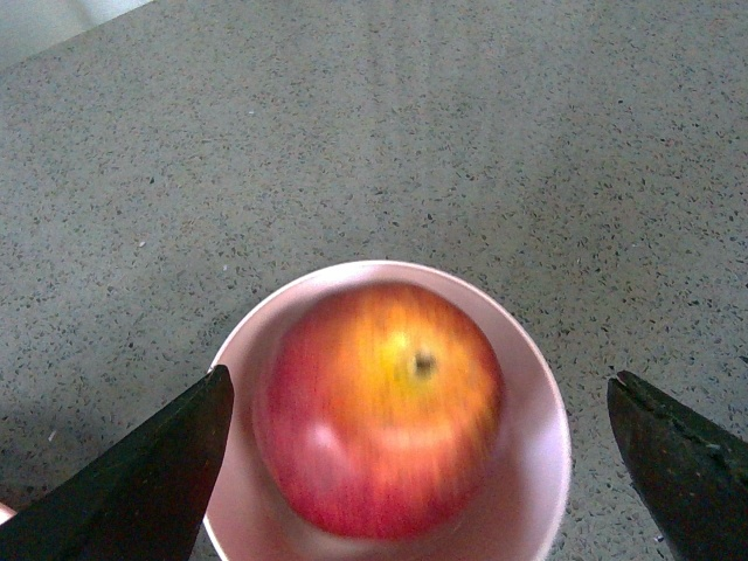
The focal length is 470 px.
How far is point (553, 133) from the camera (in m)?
0.270
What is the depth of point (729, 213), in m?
0.236
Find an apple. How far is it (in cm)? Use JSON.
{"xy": [378, 396], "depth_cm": 11.8}
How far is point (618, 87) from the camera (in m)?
0.286
